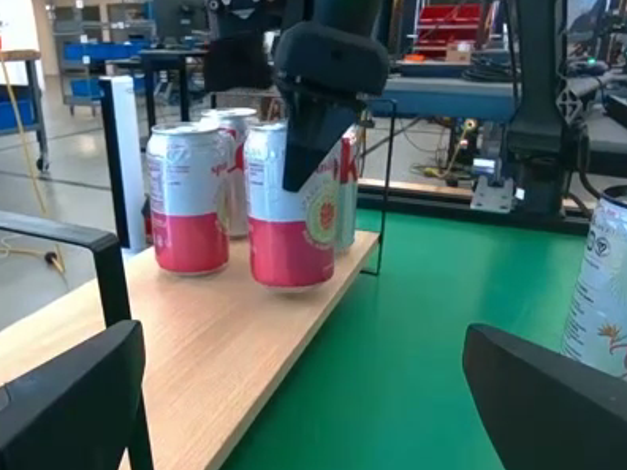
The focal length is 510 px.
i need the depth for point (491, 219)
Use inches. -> 28.0 in.
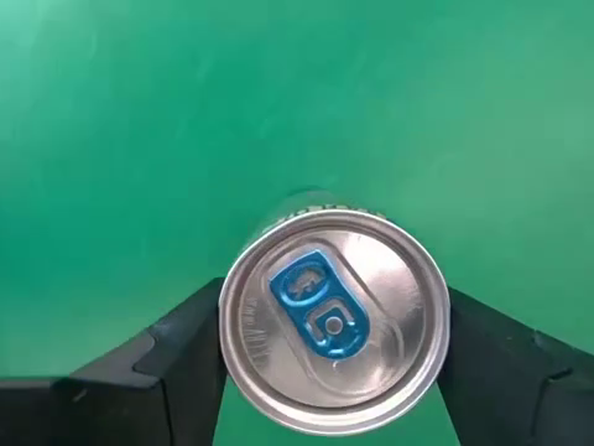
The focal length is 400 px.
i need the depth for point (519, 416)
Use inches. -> 2.6 in.
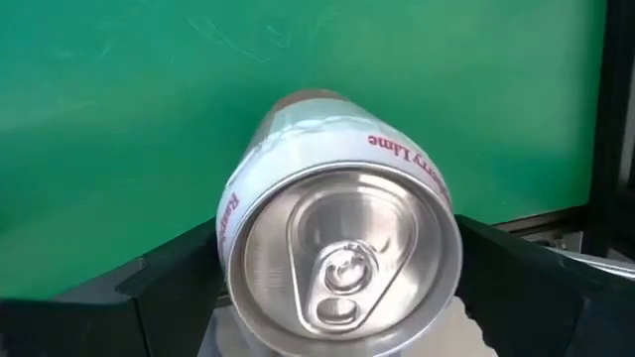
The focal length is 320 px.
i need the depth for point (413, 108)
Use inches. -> 7.5 in.
